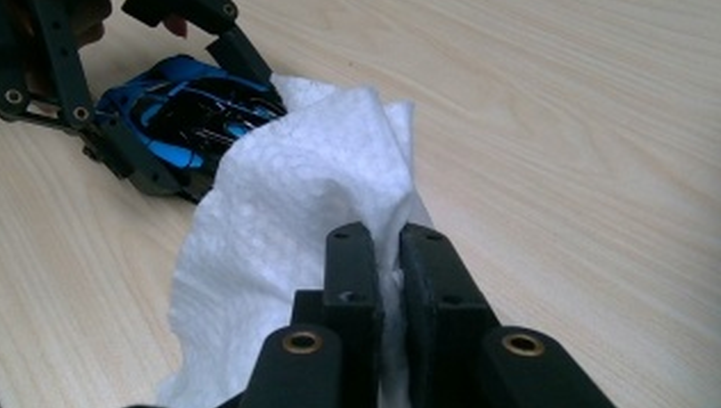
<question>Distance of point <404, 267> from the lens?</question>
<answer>0.10 m</answer>
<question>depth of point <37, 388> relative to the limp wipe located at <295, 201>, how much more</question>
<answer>0.06 m</answer>
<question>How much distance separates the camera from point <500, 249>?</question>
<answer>0.19 m</answer>
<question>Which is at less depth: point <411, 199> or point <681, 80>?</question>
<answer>point <411, 199></answer>
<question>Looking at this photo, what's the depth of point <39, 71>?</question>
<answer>0.19 m</answer>
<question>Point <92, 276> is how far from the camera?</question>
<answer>0.20 m</answer>
